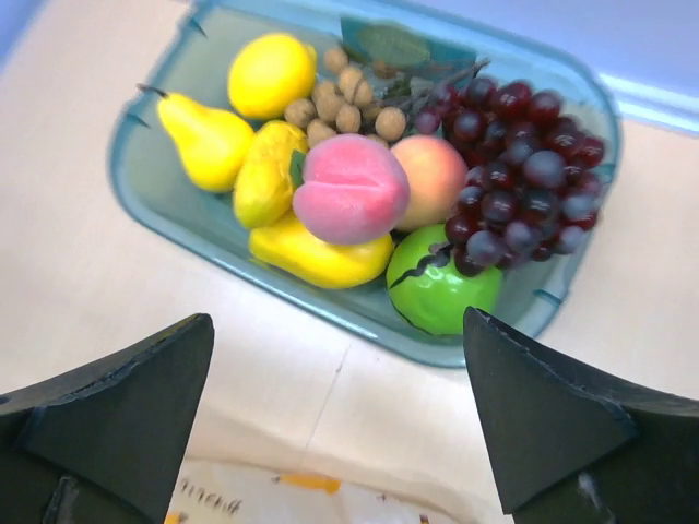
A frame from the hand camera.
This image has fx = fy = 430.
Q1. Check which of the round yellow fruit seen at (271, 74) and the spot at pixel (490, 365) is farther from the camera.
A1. That would be the round yellow fruit seen at (271, 74).

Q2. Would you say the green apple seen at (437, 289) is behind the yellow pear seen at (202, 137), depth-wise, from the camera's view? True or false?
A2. false

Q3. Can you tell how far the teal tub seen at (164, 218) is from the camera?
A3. 32.1 cm.

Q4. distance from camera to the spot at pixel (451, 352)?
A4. Approximately 26.6 cm.

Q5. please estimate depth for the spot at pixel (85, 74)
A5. Maybe 47.4 cm.

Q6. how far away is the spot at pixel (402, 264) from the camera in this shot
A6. About 30.1 cm from the camera.

